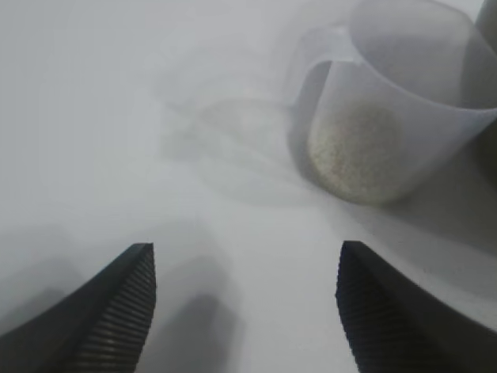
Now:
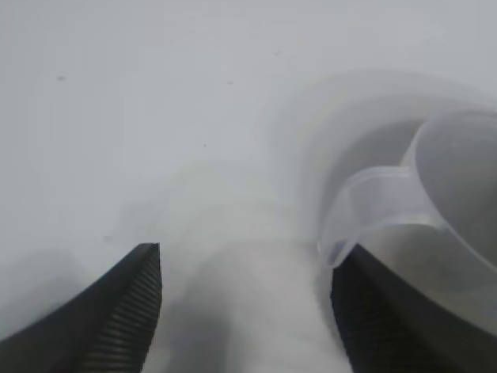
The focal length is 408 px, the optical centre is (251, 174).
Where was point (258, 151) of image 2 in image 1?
[262, 38]
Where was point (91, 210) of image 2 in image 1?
[125, 60]
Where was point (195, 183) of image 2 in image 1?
[206, 54]
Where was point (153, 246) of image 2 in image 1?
on the gripper
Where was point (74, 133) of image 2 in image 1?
[118, 6]
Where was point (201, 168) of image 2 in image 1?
[213, 44]
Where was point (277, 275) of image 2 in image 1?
[256, 123]
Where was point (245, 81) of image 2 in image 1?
out of view
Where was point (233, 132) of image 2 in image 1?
[245, 22]
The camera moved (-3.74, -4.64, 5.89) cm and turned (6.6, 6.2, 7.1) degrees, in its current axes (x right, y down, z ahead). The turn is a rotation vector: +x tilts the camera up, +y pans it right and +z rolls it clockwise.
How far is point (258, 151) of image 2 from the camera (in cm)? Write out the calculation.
Same point in image 1: (262, 38)
Lens distortion: small
Without the rotation = (262, 38) rotated by (-6.6, -6.2, -7.1) degrees = (205, 90)
Shift in y = 90 - 151 = -61 px
Pixels from centre = 90 - 174 = -84 px
Depth = (focal length × move down - pixels from centre × move ahead) / shift = (408 × (-4.64) - (-84) × 5.89) / (-61) = (-1893.12 - (-494.76)) / (-61) = -1398.36 / (-61) = 22.9 cm
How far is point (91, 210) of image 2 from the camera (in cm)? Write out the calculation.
Same point in image 1: (125, 60)
Lens distortion: small
Without the rotation = (125, 60) rotated by (-6.6, -6.2, -7.1) degrees = (68, 125)
Shift in y = 125 - 210 = -85 px
Pixels from centre = 125 - 174 = -49 px
Depth = (focal length × move down - pixels from centre × move ahead) / shift = (408 × (-4.64) - (-49) × 5.89) / (-85) = (-1893.12 - (-288.61)) / (-85) = -1604.51 / (-85) = 18.9 cm
